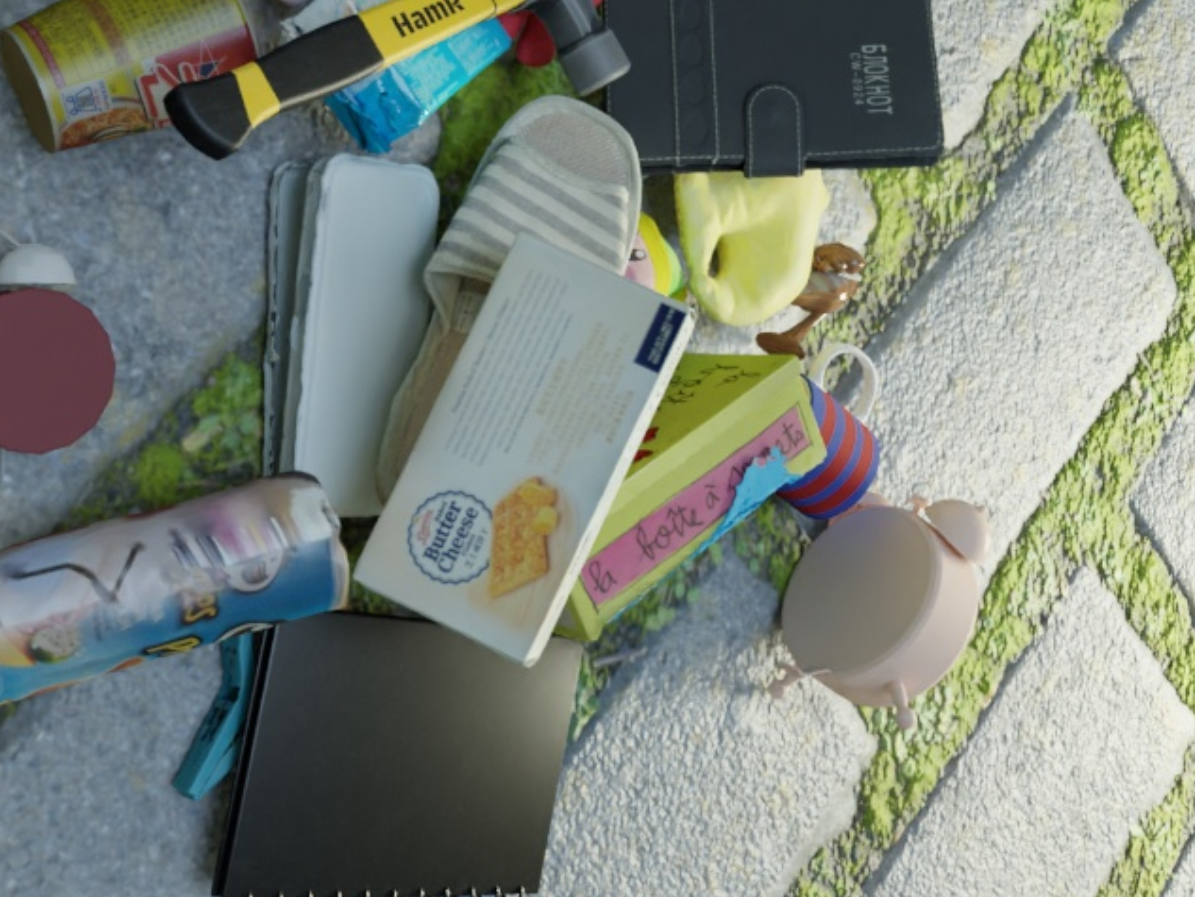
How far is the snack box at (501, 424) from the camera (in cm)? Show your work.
Opposite edges: (611, 270), (441, 625)
True size ≈ 21.1 cm
Size in pixels = √((611 - 441)² + (625 - 270)²) = 394 px
Focal length ≈ 1730 px
Distance from the camera = focal length · true size / size in pixels = 1730 · 21.1 / 394 = 92.6 cm
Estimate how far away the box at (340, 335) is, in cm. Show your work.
Opposite edges: (377, 157), (340, 517)
True size ≈ 20.7 cm
Size in pixels = √((377 - 340)² + (517 - 157)²) = 362 px
Distance from the camera = focal length · true size / size in pixels = 1730 · 20.7 / 362 = 98.9 cm
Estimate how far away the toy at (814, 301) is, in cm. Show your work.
Opposite edges: (848, 245), (773, 354)
True size ≈ 9.2 cm
Size in pixels = √((848 - 773)² + (354 - 245)²) = 132 px
Distance from the camera = focal length · true size / size in pixels = 1730 · 9.2 / 132 = 120.6 cm
